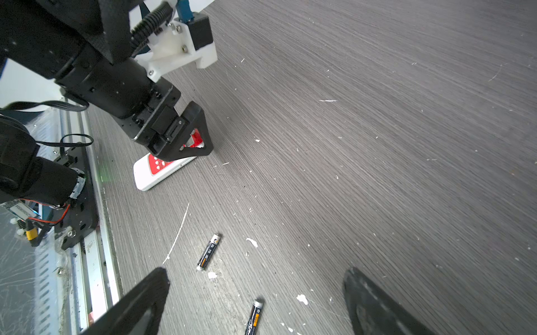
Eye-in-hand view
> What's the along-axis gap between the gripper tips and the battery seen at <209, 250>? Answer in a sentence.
The forward offset of the battery seen at <209, 250> from the gripper's fingertips along the tool axis is 0.104 metres.
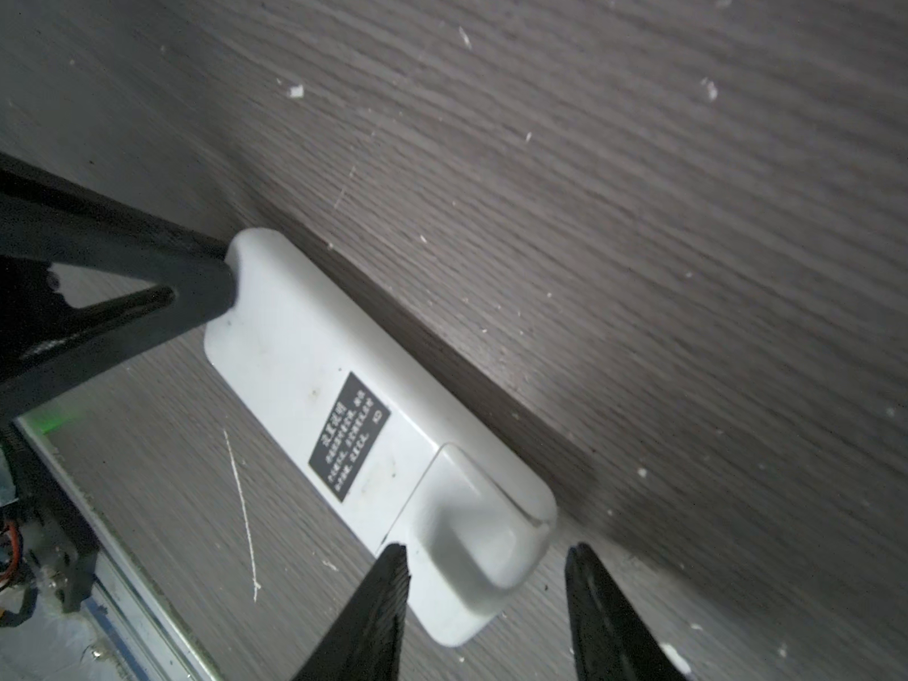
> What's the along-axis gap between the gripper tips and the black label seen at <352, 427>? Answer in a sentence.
The forward offset of the black label seen at <352, 427> from the gripper's fingertips along the tool axis is 0.028 metres.
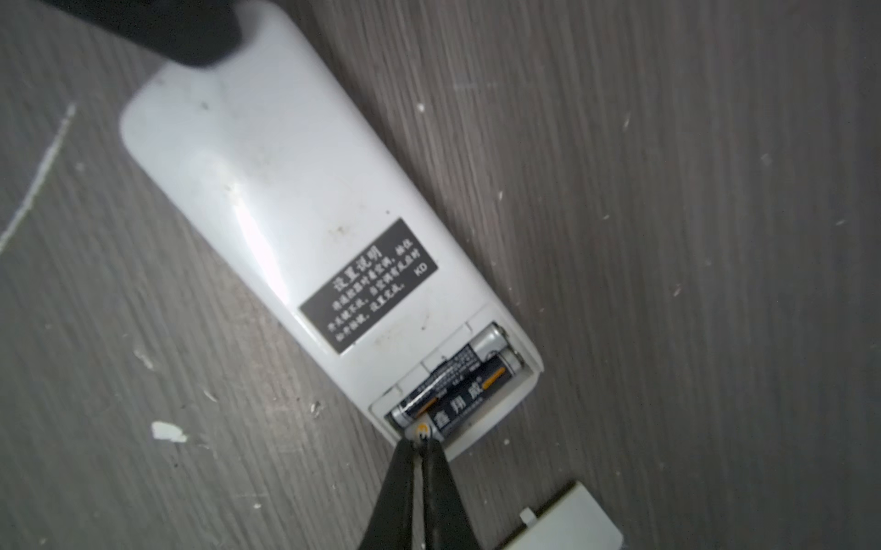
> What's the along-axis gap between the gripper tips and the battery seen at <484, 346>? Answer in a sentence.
The forward offset of the battery seen at <484, 346> from the gripper's fingertips along the tool axis is 0.016 metres.
